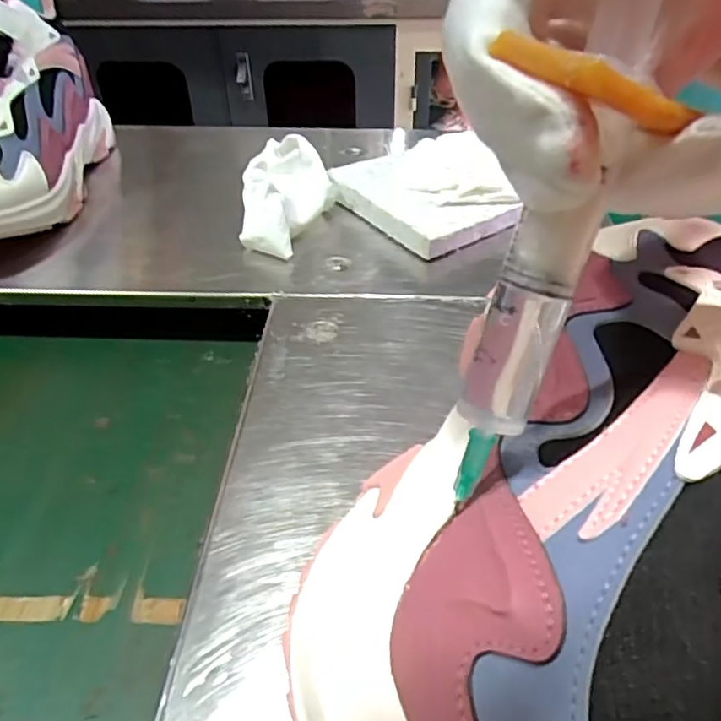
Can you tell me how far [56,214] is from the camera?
42.0 centimetres

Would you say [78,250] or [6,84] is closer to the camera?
[6,84]

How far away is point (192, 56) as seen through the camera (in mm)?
1426

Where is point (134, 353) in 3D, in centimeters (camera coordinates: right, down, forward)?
(-15.2, -0.5, 40.8)

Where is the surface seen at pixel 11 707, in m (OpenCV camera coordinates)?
(-0.130, 0.130, 0.231)

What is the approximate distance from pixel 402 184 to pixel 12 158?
0.27m

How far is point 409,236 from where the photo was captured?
40.6cm

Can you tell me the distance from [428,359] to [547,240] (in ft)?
0.68

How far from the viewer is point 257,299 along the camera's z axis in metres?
0.38

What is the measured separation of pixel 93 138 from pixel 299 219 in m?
0.22

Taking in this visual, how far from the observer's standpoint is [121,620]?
25.6 cm

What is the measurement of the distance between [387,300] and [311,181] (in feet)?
0.44

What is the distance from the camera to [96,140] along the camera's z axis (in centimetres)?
51.7

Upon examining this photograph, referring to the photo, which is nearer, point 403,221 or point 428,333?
point 428,333

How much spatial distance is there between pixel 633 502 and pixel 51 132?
0.48 m

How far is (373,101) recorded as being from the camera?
1.55 m

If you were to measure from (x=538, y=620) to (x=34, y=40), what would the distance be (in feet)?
1.71

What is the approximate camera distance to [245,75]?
1441 mm

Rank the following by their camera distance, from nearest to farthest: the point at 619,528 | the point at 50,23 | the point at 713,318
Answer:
the point at 619,528
the point at 713,318
the point at 50,23

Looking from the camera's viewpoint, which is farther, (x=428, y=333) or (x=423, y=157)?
(x=423, y=157)

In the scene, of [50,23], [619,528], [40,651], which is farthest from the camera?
[50,23]

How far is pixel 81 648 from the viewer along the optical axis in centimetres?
24.7

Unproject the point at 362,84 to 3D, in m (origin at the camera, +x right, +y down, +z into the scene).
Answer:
(0.006, -0.701, 1.514)
